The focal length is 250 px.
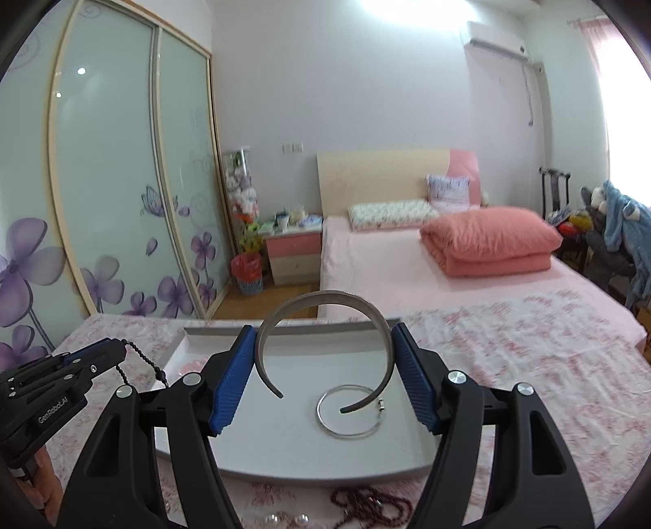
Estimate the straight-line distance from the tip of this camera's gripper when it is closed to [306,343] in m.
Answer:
0.215

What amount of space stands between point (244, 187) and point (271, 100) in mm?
824

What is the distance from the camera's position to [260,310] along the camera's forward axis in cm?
178.5

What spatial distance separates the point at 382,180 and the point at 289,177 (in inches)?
31.60

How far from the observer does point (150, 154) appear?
3.686 feet

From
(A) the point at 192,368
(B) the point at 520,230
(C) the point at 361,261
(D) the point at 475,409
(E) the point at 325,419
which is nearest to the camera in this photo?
(D) the point at 475,409

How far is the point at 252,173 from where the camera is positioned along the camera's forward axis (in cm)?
207.5

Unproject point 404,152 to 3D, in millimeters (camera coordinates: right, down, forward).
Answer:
(673, -952, 1917)

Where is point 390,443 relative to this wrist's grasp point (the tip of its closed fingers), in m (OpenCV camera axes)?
(0.060, 0.133, 0.058)

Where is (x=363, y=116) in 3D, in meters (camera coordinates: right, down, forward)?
(0.327, -1.261, 1.860)

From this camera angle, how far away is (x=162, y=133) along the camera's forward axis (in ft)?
3.826

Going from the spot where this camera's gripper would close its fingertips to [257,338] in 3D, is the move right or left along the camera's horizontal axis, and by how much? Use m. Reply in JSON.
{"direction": "left", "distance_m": 0.034}

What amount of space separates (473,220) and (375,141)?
1.258 m

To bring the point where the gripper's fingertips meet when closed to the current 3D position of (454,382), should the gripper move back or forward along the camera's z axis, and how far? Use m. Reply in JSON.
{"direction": "back", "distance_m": 0.061}

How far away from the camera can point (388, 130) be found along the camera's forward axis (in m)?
1.898

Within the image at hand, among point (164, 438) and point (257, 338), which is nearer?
point (257, 338)

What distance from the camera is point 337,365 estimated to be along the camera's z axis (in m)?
0.296

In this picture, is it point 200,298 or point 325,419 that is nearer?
point 325,419

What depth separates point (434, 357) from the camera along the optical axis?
8.4cm

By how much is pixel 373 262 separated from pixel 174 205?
1.279 meters

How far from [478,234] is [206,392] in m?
1.166

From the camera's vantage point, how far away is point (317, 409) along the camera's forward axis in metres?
0.235

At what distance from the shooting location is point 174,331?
38.7cm

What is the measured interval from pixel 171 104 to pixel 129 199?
30.78 inches

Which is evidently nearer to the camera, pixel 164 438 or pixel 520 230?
pixel 164 438

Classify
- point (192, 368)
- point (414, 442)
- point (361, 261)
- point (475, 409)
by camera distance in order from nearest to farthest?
point (475, 409), point (414, 442), point (192, 368), point (361, 261)

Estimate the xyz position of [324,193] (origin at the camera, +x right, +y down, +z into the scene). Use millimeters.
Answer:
(-6, -595, 2061)
